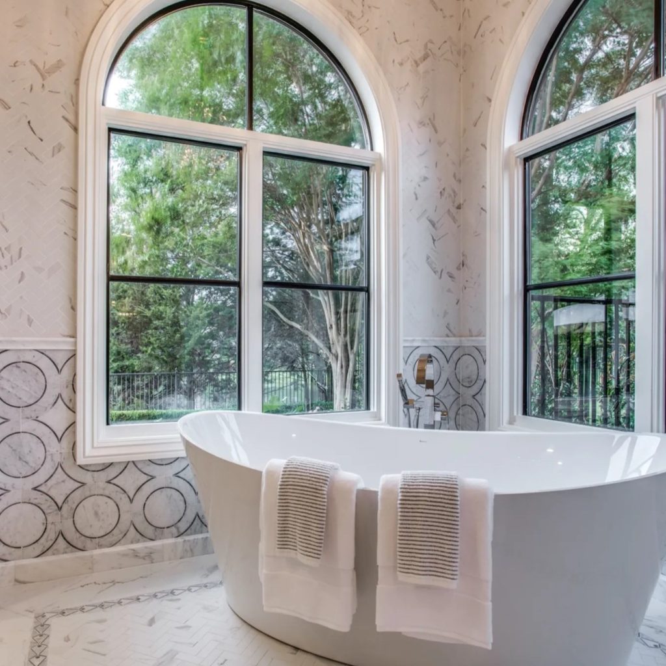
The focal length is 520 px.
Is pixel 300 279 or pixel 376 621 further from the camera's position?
pixel 300 279

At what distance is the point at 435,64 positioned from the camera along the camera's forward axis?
2.93 metres

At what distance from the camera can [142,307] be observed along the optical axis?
2.39 meters

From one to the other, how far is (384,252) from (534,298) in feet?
2.61

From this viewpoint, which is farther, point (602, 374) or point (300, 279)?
point (300, 279)

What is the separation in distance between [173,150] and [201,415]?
1.24 metres

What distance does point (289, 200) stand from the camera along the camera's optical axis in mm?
2693

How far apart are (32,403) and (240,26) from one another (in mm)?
2027

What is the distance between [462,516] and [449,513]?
4 centimetres

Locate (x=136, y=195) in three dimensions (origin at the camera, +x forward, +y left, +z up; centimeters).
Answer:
(238, 89, 63)

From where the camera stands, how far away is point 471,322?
9.49 ft

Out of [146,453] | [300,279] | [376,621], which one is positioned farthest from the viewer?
[300,279]

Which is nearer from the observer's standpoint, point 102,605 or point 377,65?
point 102,605

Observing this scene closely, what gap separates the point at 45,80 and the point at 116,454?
157cm

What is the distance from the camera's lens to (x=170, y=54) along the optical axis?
2.46 m

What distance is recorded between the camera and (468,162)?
2.94m

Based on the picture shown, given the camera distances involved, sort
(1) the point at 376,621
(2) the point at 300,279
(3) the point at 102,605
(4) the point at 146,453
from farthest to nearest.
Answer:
(2) the point at 300,279 → (4) the point at 146,453 → (3) the point at 102,605 → (1) the point at 376,621

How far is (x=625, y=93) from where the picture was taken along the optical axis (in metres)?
2.17

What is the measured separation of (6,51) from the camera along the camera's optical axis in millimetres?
2070

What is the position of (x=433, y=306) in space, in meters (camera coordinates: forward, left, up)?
(2.91, -0.56, 0.15)

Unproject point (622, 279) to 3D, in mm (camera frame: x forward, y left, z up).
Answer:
(2164, -1199, 222)

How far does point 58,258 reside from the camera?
2.15 meters

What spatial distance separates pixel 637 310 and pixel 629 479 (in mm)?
998
